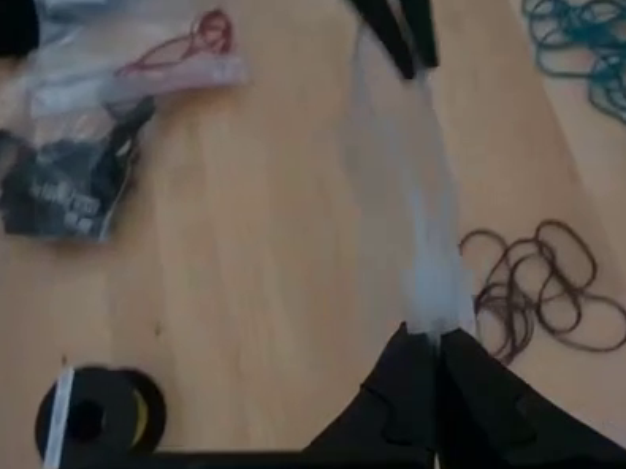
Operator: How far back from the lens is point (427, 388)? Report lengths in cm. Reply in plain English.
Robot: The distance between the lens and point (427, 388) is 7.2 cm.
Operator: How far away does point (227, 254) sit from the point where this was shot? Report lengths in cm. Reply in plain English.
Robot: The estimated depth of point (227, 254) from the camera is 37.7 cm.
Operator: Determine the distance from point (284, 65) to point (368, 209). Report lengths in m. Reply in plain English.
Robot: Going straight from point (284, 65) to point (368, 209) covers 0.142 m.
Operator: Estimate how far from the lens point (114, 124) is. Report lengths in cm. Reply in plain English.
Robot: Point (114, 124) has a depth from the camera of 41.1 cm.
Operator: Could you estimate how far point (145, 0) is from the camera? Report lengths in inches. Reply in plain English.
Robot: Looking through the camera, point (145, 0) is about 18.1 in away.
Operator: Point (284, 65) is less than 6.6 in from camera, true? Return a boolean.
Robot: False
